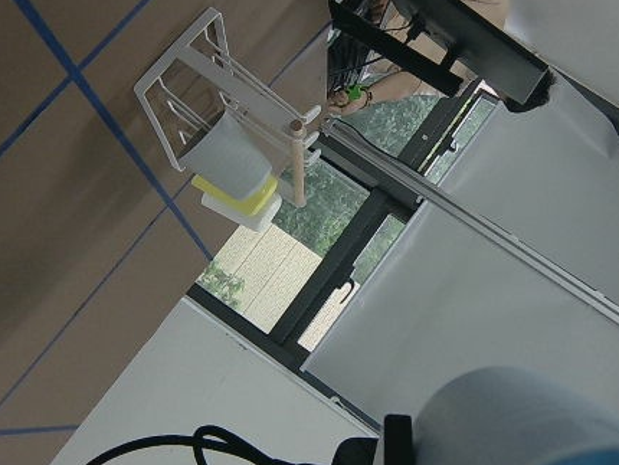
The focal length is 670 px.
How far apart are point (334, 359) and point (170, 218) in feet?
5.529

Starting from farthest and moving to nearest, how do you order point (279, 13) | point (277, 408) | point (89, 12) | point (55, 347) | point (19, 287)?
point (277, 408), point (55, 347), point (279, 13), point (19, 287), point (89, 12)

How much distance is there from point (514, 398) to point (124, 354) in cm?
117.7

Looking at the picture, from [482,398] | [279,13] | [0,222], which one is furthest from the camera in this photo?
[279,13]

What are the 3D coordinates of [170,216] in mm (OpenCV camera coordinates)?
(-211, -25, 1044)

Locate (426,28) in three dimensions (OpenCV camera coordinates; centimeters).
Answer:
(21.5, -37.6, 120.5)

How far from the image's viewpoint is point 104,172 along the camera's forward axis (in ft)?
2.571

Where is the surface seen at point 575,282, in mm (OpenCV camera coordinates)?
(544, 104, 1341)

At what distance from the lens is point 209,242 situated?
1.293 m

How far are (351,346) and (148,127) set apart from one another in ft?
6.376

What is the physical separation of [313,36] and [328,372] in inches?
69.12

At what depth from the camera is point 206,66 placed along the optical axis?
726 millimetres

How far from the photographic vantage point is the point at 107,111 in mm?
711

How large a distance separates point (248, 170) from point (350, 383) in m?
1.999

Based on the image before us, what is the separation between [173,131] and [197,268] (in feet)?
1.673

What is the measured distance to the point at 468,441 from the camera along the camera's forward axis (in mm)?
176

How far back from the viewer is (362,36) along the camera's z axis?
1.226 metres

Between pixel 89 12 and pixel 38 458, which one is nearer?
pixel 89 12

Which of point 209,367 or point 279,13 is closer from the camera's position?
point 279,13

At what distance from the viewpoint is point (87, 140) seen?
0.710 meters

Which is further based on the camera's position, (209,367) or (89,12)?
(209,367)

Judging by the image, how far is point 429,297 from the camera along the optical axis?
2667 millimetres

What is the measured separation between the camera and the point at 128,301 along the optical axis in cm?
112.2
